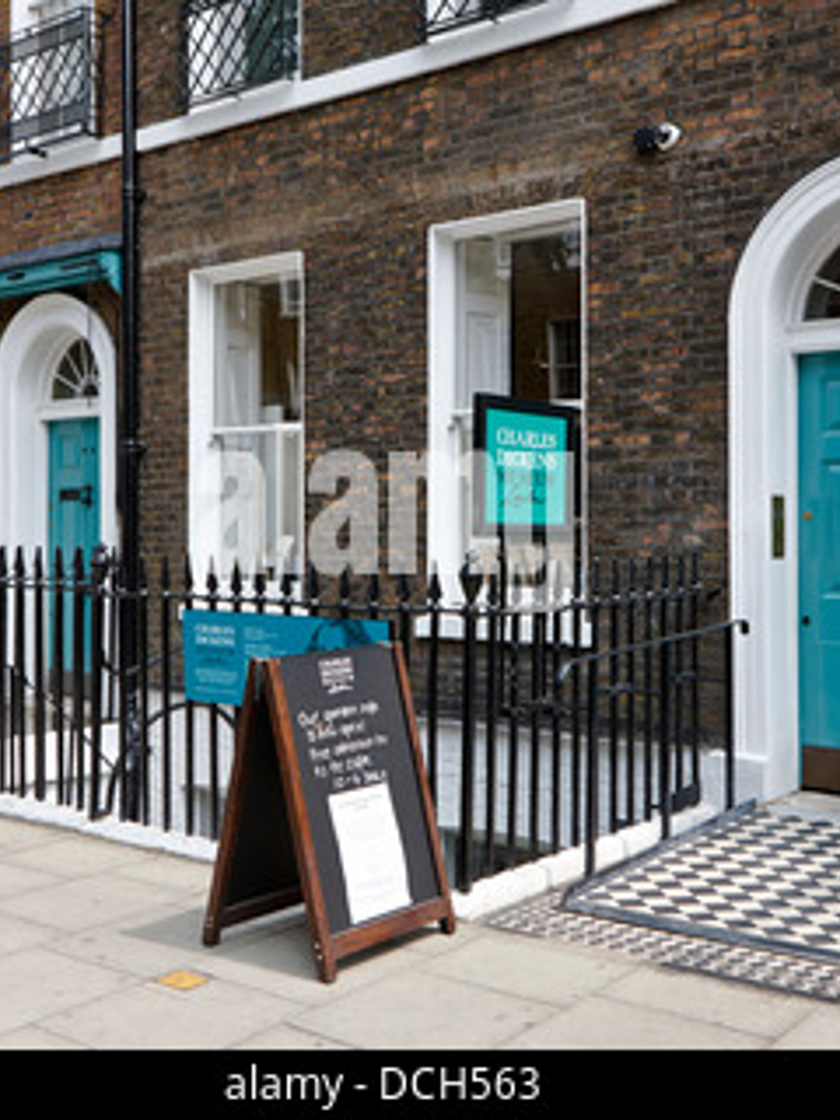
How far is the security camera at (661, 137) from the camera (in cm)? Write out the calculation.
Opposite edges: (632, 144), (683, 134)
Real span ≈ 28.4 cm
Span in pixels = sqrt((683 - 632)^2 + (144 - 134)^2) = 52 px
Focal length ≈ 1320 px
Depth = focal length * real span / span in pixels = 1320 * 28.4 / 52 = 720.9 cm
